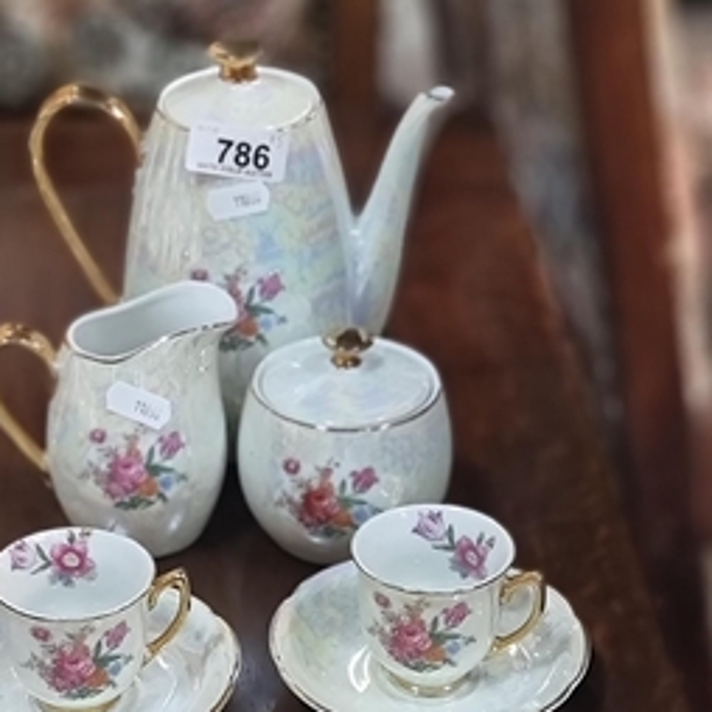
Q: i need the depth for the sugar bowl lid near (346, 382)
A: 4.0 ft
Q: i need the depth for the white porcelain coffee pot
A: 4.0 ft
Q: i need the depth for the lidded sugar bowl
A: 3.9 ft
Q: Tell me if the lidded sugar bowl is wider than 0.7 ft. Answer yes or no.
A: No
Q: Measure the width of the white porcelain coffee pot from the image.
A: 0.5 ft
